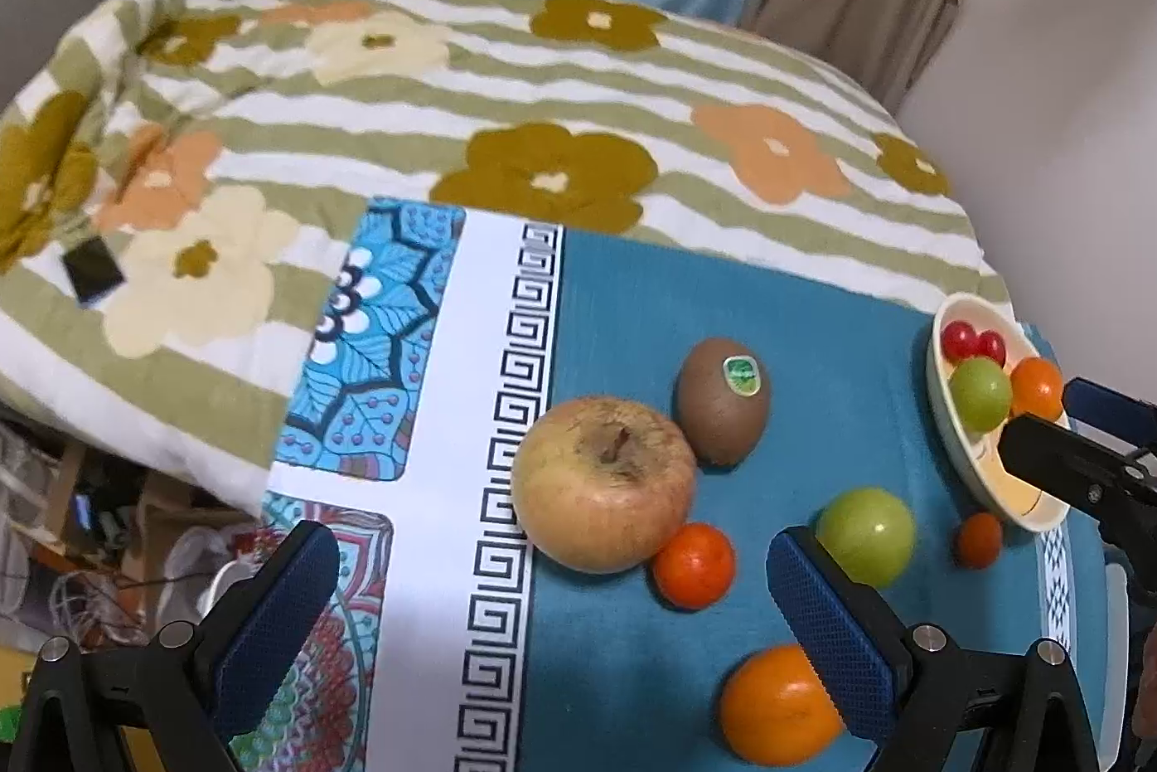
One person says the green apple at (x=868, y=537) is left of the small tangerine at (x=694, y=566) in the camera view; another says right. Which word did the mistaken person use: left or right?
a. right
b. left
b.

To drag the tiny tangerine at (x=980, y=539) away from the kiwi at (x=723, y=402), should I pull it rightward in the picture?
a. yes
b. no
a.

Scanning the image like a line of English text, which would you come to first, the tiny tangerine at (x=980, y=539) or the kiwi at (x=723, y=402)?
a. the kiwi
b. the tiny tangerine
a.

